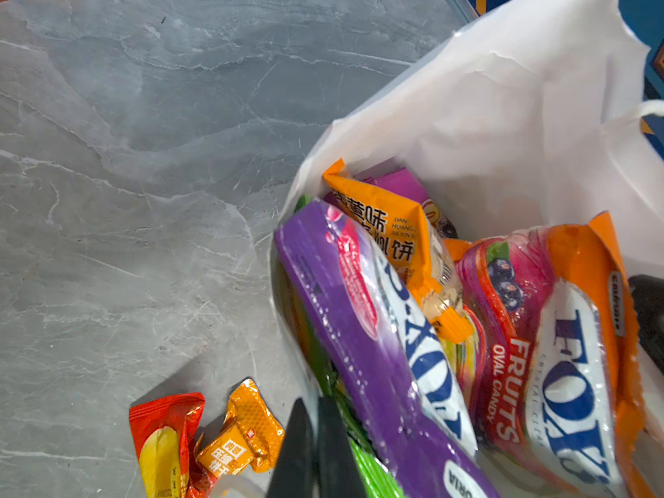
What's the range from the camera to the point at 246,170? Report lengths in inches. 14.5 inches
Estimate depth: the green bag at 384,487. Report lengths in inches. 3.6 inches
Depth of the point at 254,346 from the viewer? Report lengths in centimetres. 33.5 centimetres
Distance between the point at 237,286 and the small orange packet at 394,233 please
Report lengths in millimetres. 243 millimetres
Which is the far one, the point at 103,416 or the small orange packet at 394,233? The point at 103,416
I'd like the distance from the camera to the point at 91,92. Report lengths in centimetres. 35.8 centimetres
